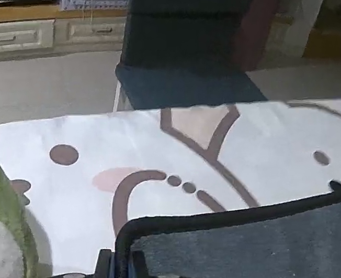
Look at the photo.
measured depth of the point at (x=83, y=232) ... 26.6 centimeters
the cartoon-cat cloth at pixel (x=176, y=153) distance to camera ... 35.2 centimeters
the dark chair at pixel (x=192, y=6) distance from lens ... 102.3 centimeters
